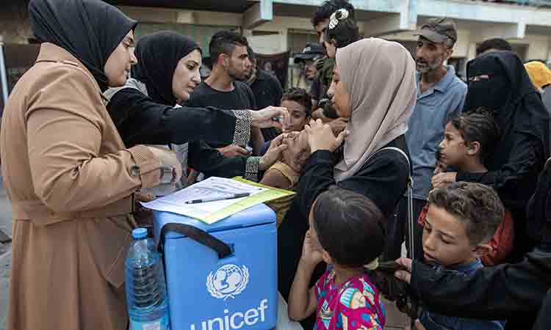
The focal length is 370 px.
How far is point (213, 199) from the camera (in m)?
1.066
